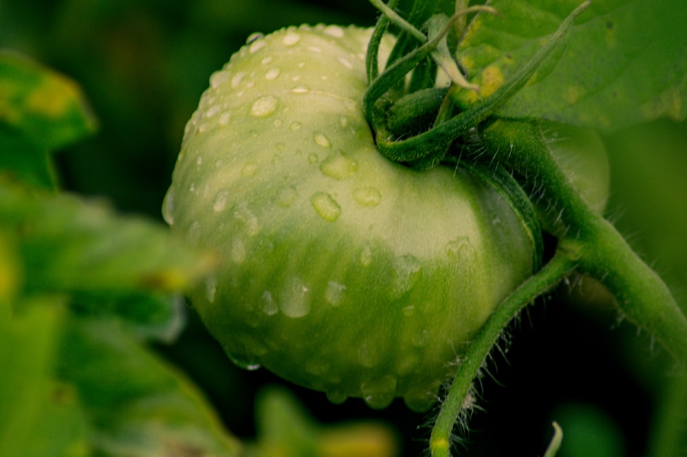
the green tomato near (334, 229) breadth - 2.5 inches
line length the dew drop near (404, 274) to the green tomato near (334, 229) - 0.5 inches
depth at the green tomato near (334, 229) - 7.8 inches
